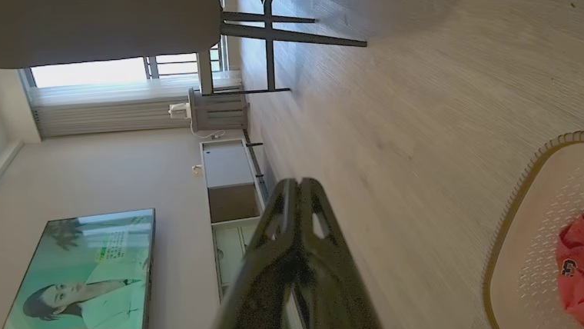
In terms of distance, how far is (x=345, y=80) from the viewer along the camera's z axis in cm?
123.9

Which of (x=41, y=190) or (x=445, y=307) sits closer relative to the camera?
(x=445, y=307)

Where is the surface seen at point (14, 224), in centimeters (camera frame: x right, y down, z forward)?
(-204.4, 43.7, 281.5)

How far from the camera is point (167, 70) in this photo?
392.4 centimetres

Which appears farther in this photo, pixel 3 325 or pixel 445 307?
pixel 3 325

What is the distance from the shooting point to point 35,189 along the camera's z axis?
314.8 cm

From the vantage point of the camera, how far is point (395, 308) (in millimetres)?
1125

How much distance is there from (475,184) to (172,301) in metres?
2.065

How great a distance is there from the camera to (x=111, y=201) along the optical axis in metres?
3.063

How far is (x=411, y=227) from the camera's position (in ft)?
3.143

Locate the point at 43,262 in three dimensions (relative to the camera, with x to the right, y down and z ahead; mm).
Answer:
(-1575, 618, 2451)

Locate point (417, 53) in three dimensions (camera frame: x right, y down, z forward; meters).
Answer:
(0.277, -0.245, 0.809)

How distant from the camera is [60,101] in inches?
141.96

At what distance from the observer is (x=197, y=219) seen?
288.8 cm

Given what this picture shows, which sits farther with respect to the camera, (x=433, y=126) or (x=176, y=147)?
(x=176, y=147)

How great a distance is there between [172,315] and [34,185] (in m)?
1.897

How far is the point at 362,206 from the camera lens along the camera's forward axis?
126.3 cm

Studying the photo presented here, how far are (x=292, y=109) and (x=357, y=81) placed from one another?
0.892 meters

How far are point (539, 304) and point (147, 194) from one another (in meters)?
3.026

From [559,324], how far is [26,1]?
3.464 feet

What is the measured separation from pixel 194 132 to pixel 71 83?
1.324 metres

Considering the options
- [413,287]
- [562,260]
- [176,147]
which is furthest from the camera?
[176,147]

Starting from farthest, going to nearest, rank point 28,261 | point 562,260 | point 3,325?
point 28,261 → point 3,325 → point 562,260
